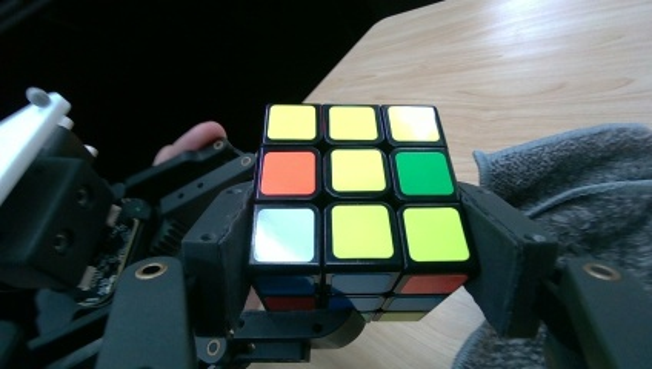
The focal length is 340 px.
Looking through the camera, the point at [263, 168] is about 93 mm away.
Looking through the camera, the point at [571, 189] is about 162 mm away.
Of the pair the point at [475, 268] and the point at [54, 176], the one farther out is the point at [54, 176].
The point at [552, 171] appears at a camera distance of 161 mm.
The 3D distance between the point at [263, 168] and the point at [319, 339] comes to 58 mm.
The depth of the point at [319, 339] is 107 mm.
